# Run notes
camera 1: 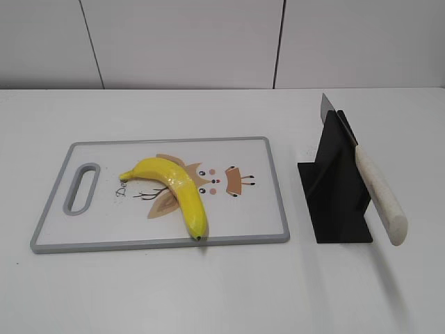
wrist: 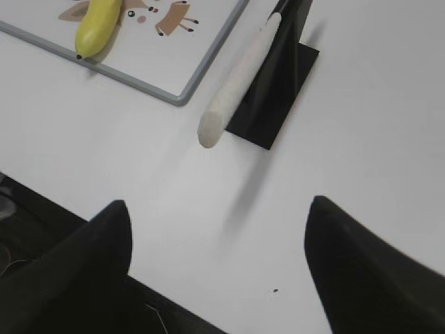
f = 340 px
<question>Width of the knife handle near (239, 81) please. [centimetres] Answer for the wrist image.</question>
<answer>2 cm</answer>
